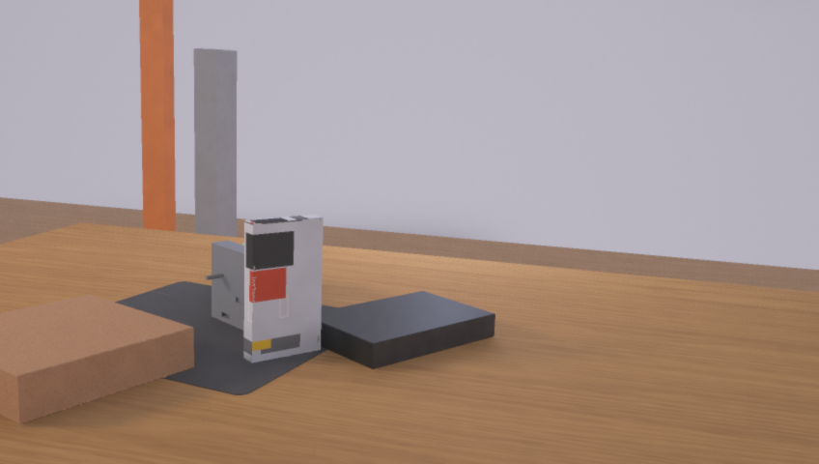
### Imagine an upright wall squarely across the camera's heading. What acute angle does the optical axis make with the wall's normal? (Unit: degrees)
11

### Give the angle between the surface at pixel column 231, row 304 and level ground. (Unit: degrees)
89

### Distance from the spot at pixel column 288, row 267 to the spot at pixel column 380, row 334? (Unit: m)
0.120

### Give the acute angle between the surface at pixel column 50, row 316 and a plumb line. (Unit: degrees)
90

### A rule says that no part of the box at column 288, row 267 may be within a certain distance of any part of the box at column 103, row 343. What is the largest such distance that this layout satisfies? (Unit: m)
0.056

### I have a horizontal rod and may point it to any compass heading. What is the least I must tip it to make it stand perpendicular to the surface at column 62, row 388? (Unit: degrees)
0

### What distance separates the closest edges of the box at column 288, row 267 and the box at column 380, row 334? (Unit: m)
0.005

